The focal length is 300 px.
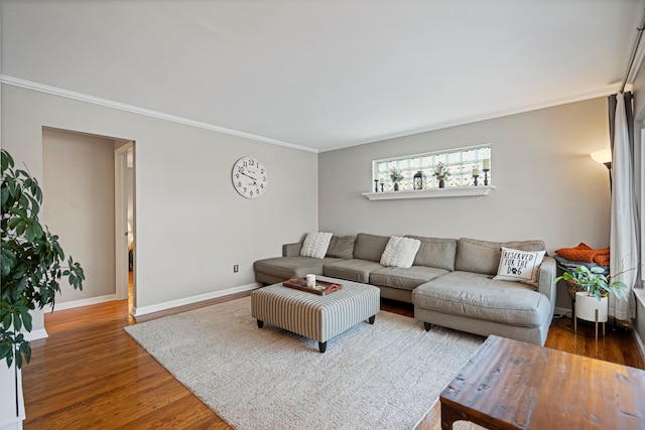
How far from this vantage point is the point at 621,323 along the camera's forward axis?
2896 mm

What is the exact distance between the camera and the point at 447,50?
2273 mm

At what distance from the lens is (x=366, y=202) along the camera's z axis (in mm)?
5129

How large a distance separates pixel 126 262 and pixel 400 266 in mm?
3902

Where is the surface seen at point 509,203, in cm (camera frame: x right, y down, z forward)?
(232, -14, 374)

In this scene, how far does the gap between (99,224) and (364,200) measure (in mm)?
3973

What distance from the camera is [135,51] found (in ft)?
7.42

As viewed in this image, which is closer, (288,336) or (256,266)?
(288,336)

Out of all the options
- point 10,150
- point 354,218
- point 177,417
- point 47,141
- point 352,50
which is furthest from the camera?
point 354,218

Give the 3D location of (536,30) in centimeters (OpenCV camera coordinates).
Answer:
(145, -125, 204)

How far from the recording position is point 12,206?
5.31 feet

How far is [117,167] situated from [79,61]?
2.17m

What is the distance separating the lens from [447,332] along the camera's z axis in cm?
295

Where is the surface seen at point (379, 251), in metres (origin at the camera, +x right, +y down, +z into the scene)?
(0.88, 0.56, 4.63)

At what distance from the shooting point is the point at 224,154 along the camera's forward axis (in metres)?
4.36

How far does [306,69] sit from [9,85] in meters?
2.69

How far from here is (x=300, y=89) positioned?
2.97m

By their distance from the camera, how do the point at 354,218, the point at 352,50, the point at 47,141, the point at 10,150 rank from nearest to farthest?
the point at 352,50 < the point at 10,150 < the point at 47,141 < the point at 354,218

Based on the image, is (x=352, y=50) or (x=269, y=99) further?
(x=269, y=99)

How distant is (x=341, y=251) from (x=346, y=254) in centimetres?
11

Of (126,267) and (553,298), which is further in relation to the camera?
(126,267)

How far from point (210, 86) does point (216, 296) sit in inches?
110

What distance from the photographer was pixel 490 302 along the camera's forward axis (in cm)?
261
